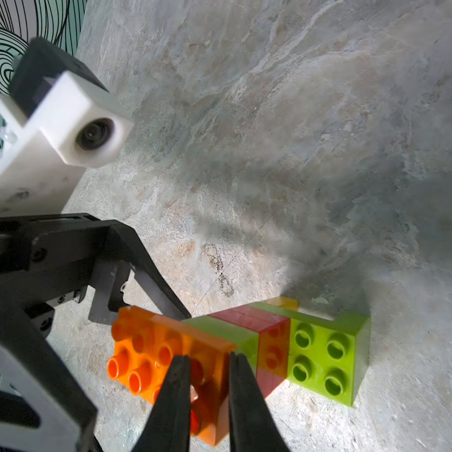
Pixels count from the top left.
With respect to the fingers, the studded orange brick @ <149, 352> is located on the left.
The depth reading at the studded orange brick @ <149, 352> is 11 centimetres.
